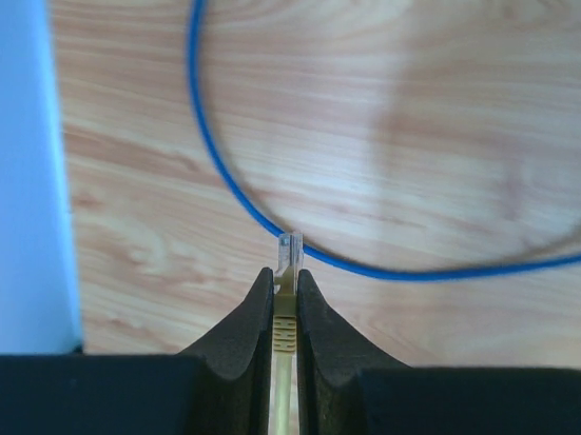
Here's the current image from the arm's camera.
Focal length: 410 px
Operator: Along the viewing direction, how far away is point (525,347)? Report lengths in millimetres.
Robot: 274 mm
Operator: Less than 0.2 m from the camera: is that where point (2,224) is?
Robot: no
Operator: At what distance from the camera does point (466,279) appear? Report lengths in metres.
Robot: 0.267 m
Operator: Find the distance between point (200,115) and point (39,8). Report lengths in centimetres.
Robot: 14.2 cm
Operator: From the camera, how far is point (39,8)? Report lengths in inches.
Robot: 11.3 in
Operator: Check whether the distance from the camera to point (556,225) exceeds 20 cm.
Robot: yes
